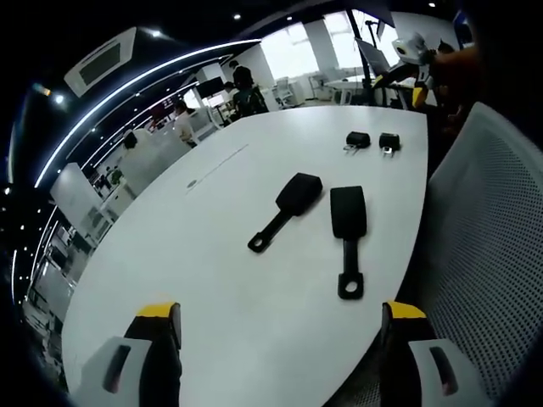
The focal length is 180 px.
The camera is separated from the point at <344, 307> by 17.0 centimeters.
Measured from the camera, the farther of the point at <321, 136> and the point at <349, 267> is the point at <321, 136>.
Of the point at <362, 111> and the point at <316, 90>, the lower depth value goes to the point at <362, 111>.
